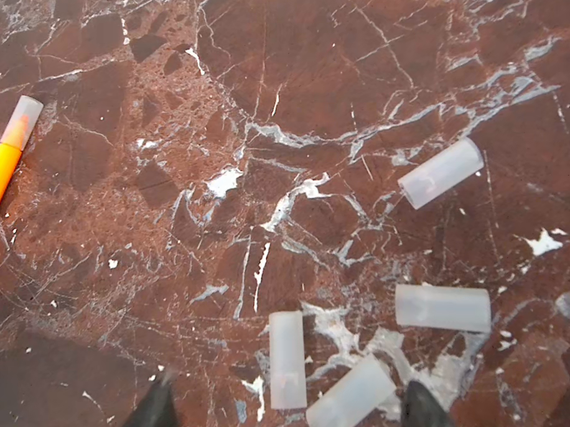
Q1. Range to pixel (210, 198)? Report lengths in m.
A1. approximately 0.237 metres

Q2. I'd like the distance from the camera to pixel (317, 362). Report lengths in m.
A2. approximately 0.196 metres

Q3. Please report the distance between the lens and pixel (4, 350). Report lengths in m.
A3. approximately 0.253 metres

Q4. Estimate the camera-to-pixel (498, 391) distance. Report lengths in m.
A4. approximately 0.171 metres

